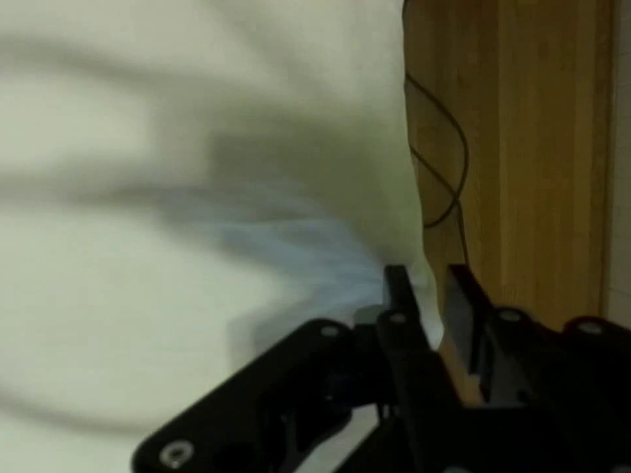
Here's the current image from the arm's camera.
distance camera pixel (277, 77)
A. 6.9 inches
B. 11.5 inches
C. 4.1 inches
A.
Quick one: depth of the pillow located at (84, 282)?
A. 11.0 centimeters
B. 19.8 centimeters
B.
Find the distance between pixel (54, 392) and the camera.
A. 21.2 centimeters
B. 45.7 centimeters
A.
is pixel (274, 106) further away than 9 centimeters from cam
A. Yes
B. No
A.
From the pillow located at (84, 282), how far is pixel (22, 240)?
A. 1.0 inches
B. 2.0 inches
A.
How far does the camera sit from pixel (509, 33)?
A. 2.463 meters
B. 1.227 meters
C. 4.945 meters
B.
